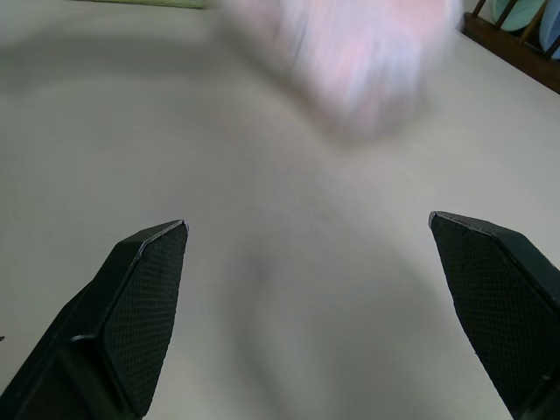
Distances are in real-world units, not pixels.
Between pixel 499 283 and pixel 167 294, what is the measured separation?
0.243ft

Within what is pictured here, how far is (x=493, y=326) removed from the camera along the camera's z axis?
7.2 cm

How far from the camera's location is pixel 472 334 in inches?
3.18

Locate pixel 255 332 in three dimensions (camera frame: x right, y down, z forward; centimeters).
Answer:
(-0.9, 5.3, 14.9)

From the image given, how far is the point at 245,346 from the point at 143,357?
0.266 ft

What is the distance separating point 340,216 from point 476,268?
0.125 metres

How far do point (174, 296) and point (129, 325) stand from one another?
26 mm

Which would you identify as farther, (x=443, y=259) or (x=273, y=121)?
(x=273, y=121)

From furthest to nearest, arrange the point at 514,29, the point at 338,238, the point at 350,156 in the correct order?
the point at 514,29 > the point at 350,156 > the point at 338,238

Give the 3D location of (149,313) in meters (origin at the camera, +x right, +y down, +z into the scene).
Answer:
(-0.027, 0.022, 0.072)

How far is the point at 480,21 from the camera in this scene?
43.6 centimetres

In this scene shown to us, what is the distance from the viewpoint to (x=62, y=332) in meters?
0.056

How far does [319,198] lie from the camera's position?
0.212 meters

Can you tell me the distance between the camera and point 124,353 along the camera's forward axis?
0.203 feet

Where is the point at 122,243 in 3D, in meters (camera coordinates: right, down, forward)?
(-0.034, 0.008, 0.075)

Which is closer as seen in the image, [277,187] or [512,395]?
[512,395]

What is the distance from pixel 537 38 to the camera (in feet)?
1.314

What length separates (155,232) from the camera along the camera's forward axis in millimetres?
85

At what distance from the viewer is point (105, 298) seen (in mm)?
61

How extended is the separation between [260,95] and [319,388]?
0.213m

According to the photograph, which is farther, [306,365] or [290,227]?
[290,227]

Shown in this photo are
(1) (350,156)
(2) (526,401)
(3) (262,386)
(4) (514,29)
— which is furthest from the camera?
(4) (514,29)

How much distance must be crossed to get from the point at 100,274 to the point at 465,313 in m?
0.083
